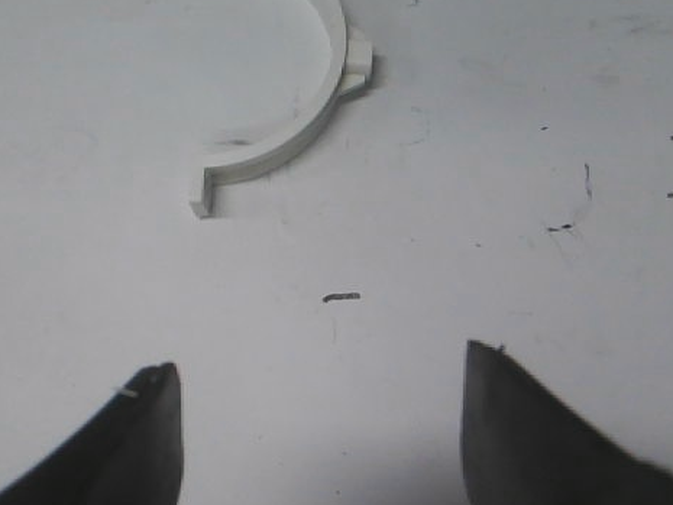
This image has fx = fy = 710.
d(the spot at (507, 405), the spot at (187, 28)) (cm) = 28.6
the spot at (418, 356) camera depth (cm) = 29.4
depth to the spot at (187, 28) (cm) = 33.5
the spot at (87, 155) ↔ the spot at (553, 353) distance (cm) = 21.8
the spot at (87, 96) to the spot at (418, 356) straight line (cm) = 19.0
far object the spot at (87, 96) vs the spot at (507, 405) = spot at (87, 96)
